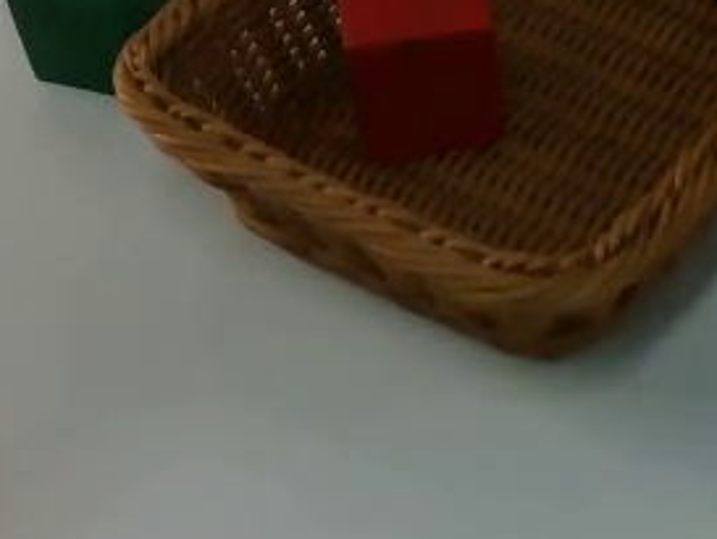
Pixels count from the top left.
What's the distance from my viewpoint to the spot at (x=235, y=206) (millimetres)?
540 mm.
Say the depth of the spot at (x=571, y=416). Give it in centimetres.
48.2 cm.
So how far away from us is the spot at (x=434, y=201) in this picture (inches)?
21.2 in.
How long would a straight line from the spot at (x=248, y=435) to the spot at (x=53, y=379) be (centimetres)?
7.0 cm.
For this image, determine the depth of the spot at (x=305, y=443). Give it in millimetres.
489 mm.
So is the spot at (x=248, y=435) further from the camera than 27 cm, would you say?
Yes.
